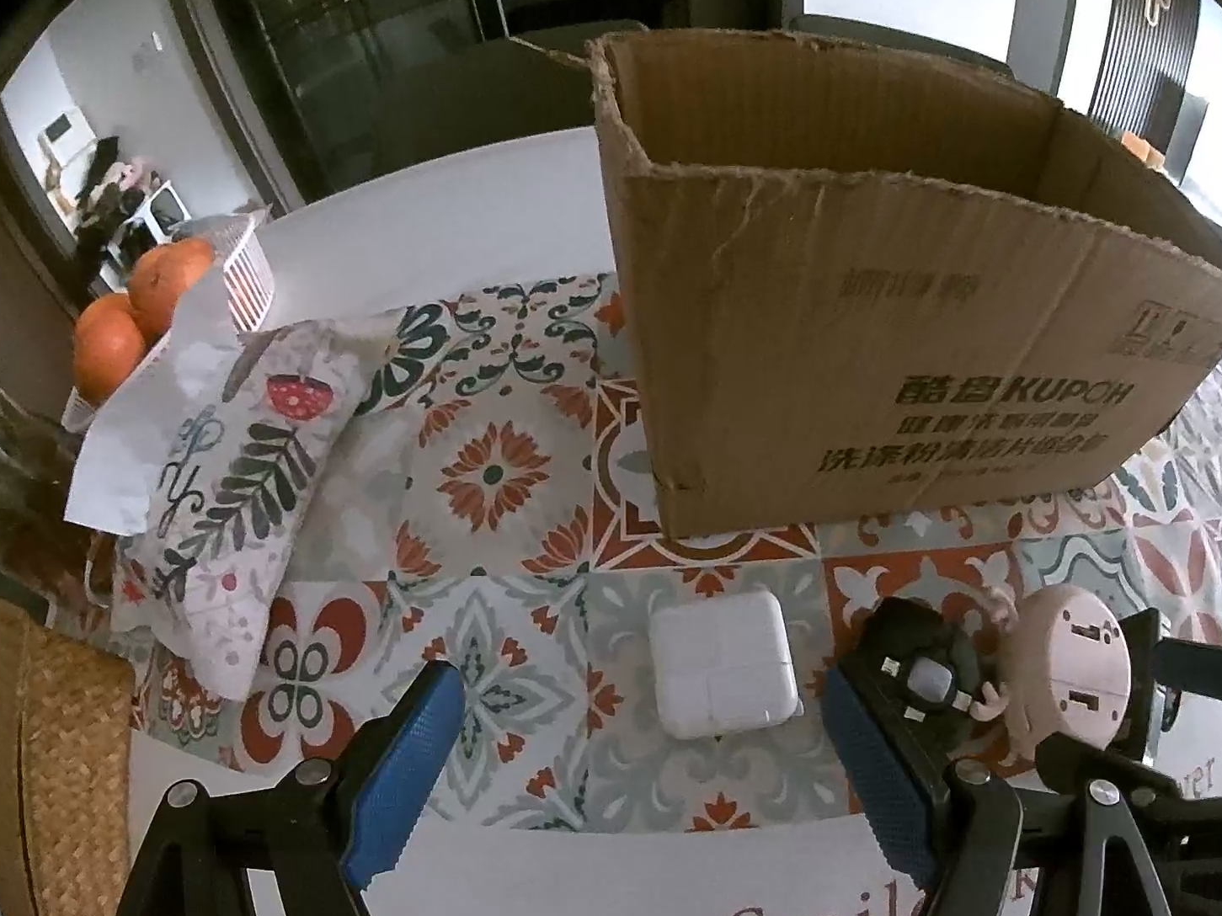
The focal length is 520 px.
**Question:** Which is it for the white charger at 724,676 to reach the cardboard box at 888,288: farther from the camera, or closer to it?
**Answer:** closer

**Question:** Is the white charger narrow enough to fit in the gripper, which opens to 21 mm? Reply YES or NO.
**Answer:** NO

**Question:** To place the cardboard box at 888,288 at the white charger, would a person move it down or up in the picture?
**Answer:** down

